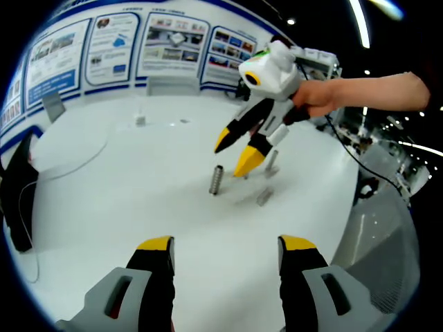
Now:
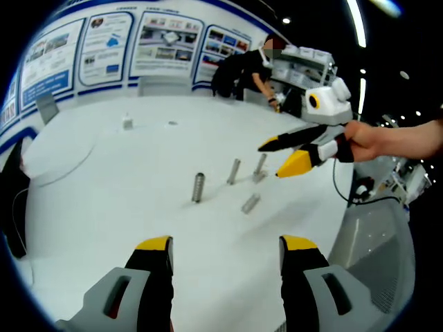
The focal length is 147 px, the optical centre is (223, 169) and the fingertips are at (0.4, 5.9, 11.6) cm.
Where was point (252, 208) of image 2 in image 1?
[266, 201]
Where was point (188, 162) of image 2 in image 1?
[203, 157]
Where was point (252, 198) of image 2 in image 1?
[266, 192]
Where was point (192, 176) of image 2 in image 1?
[210, 169]
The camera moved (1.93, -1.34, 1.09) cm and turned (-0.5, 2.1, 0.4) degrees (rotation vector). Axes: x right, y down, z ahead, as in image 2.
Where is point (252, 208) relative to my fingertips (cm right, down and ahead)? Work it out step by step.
Match in image 1: (266, 201)
Lens distortion: small
Without the rotation = (266, 201) rotated by (0.5, -2.1, -0.4) degrees = (260, 199)
Shift in y = 199 - 208 = -9 px, too small to triangulate
Depth ≈ 25.9 cm
Right of the camera ≈ 5.2 cm
Down from the camera ≈ 7.2 cm
Offset = (right, down, depth) - fingertips = (5.2, 7.2, 25.9) - (0.4, 5.9, 11.6) = (4.8, 1.3, 14.3) cm
Between the fingers? no
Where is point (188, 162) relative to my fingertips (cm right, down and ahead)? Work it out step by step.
Match in image 1: (203, 157)
Lens distortion: small
Without the rotation = (203, 157) rotated by (0.5, -2.1, -0.4) degrees = (197, 156)
Shift in x = 197 - 188 = 9 px, too small to triangulate
Depth ≈ 32.9 cm
Right of the camera ≈ -8.1 cm
Down from the camera ≈ -1.6 cm
Offset = (right, down, depth) - fingertips = (-8.1, -1.6, 32.9) - (0.4, 5.9, 11.6) = (-8.5, -7.5, 21.3) cm
Between the fingers? no
